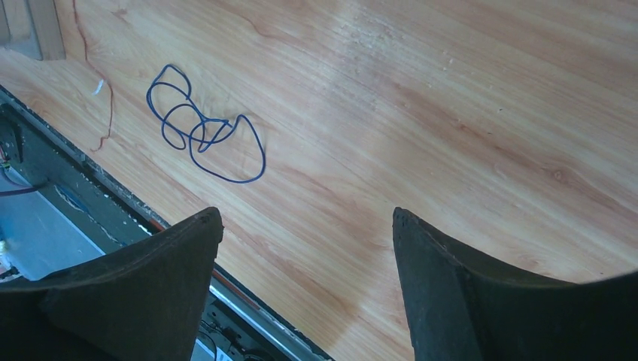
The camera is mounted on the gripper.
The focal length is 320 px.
Operator: Is the point at (457,280) more remote from the camera than the point at (113,72)? Answer in JSON.
Robot: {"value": false}
Operator: Calculate the distance from the point at (402,225) to the point at (615,16). [cm] Answer in JSON.
Robot: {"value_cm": 13.0}
Operator: Report the depth difference of the point at (252,301) with respect to the point at (262,80). [cm] Answer in JSON.
Robot: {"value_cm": 11.3}
Operator: So how far away from us is the point at (615,16) in this picture in cm? Answer in JSON.
Robot: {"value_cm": 13.9}
Operator: At what distance from the camera does the point at (432,329) appear in cm? Answer in JSON.
Robot: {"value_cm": 9.5}
